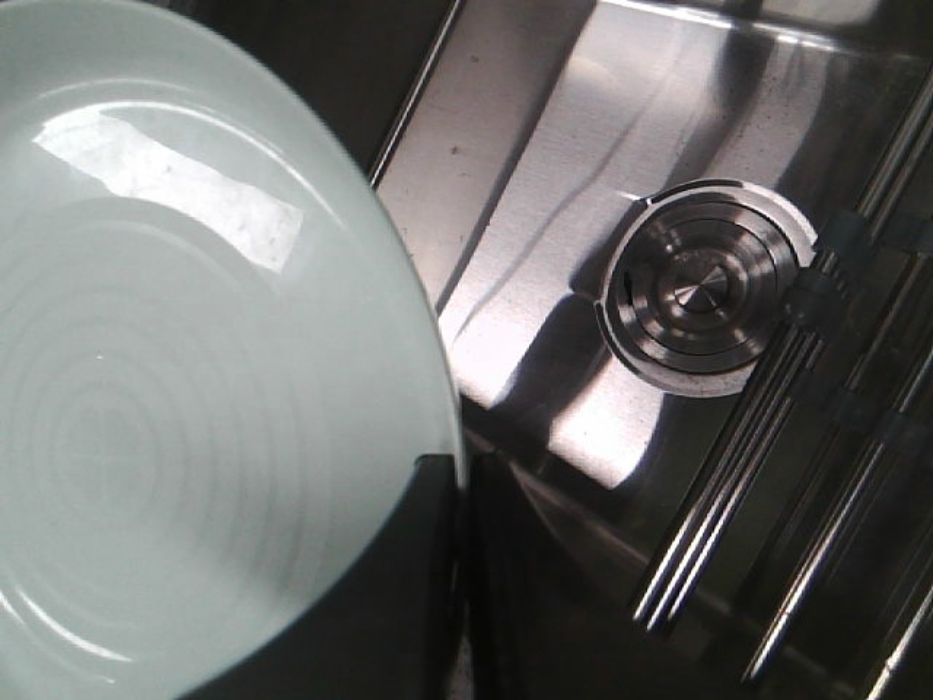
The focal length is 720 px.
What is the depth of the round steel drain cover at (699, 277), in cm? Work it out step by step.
Real size ≈ 13.8 cm
Edges: (646, 380), (749, 185)
Size in pixels = sqrt((749 - 646)^2 + (380 - 185)^2) = 221 px
Distance = focal length * real size / size in pixels = 720 * 13.8 / 221 = 45.0 cm
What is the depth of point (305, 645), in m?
0.065
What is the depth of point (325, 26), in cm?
51.6
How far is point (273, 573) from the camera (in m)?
0.160
